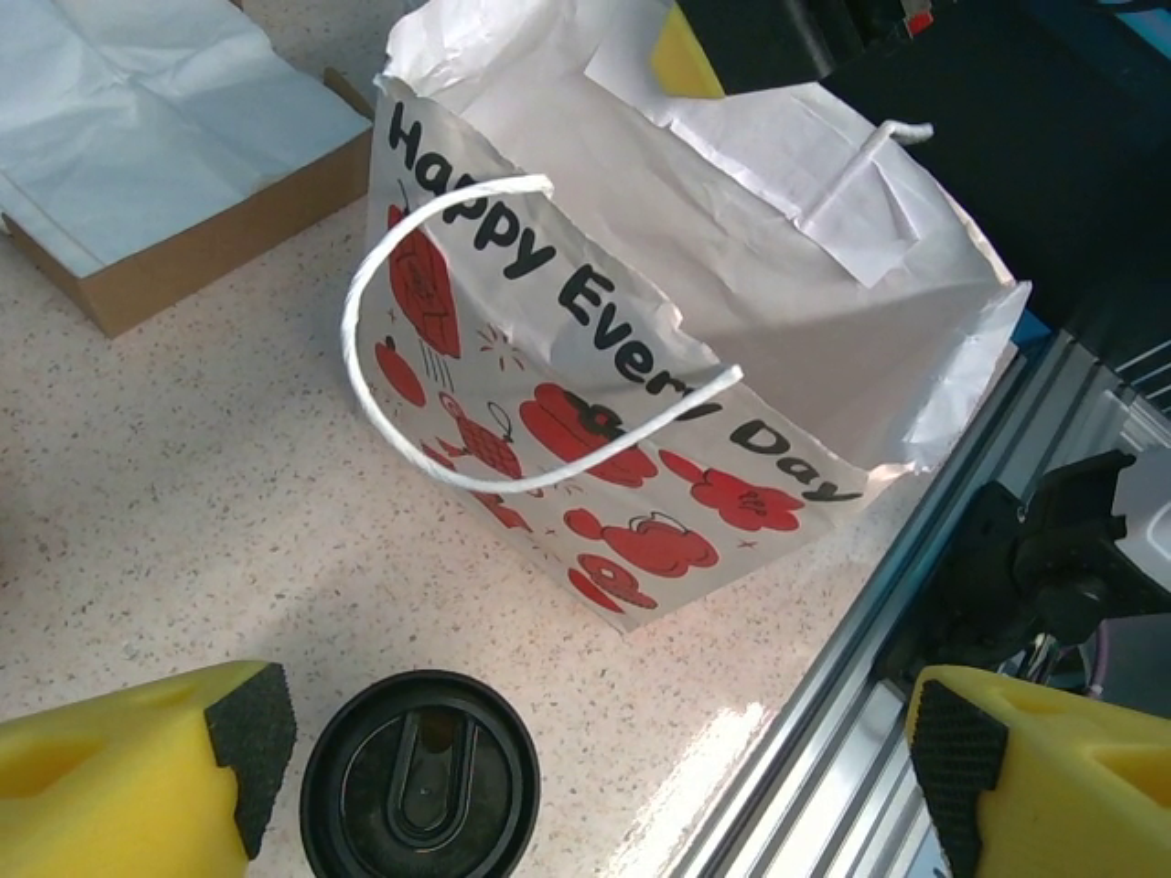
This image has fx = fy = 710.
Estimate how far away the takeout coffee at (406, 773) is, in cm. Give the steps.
True size ~ 8.6 cm
Opposite edges: (306, 773), (538, 773)
Apparent size = 538 - 306 = 232 px
Distance = focal length * true size / apparent size = 710 * 8.6 / 232 = 26.3 cm
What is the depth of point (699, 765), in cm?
40.8
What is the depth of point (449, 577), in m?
0.412
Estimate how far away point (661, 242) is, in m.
0.339
